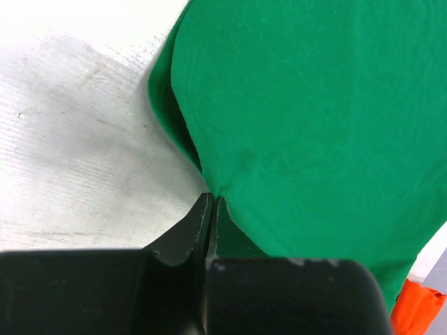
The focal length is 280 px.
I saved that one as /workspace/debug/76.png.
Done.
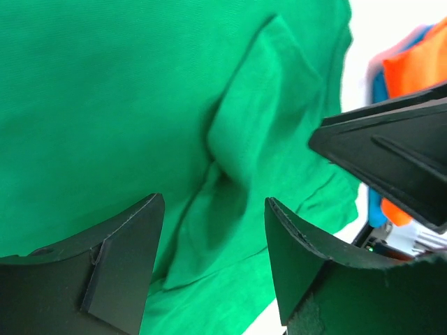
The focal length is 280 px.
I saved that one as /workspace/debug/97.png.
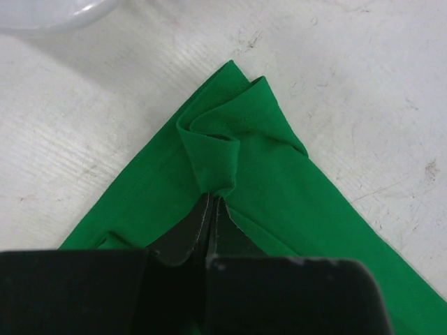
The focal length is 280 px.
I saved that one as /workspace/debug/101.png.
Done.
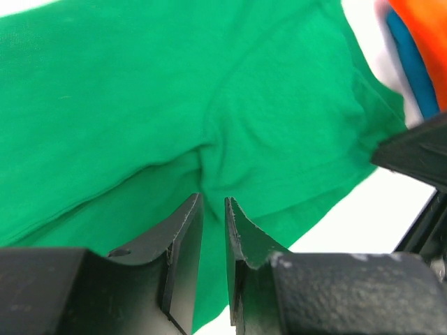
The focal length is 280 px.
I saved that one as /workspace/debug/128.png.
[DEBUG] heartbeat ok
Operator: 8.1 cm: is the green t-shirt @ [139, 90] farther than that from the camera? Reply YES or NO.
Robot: YES.
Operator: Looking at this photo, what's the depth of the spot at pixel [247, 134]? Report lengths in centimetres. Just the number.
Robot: 21.8
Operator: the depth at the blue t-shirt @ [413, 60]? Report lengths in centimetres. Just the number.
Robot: 29.3
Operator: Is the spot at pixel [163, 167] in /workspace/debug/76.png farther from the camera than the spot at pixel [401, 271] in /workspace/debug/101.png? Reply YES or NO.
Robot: NO.
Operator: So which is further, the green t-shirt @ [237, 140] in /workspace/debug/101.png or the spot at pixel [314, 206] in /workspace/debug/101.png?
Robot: spot at pixel [314, 206] in /workspace/debug/101.png
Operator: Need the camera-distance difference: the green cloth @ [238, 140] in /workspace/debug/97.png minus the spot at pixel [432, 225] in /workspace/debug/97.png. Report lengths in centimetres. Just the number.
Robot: 4.1
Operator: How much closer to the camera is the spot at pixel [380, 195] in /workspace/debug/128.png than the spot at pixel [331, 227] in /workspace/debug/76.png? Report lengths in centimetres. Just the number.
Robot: 6.3
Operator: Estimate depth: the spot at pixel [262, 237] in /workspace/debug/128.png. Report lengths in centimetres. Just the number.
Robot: 8.9
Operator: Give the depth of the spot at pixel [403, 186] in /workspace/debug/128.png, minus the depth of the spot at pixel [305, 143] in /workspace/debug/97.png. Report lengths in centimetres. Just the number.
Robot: 6.7
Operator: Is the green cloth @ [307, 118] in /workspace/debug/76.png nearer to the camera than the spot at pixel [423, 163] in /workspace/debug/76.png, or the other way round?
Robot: green cloth @ [307, 118] in /workspace/debug/76.png
